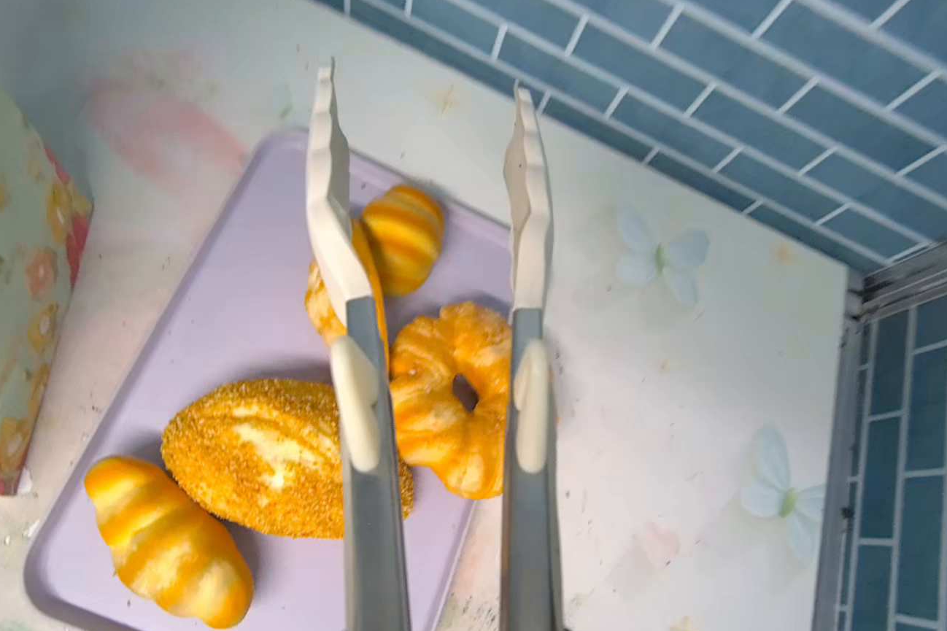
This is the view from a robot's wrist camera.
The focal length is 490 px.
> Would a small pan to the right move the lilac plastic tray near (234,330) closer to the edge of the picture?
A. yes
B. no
A. yes
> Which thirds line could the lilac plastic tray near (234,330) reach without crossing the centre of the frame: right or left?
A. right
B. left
B. left
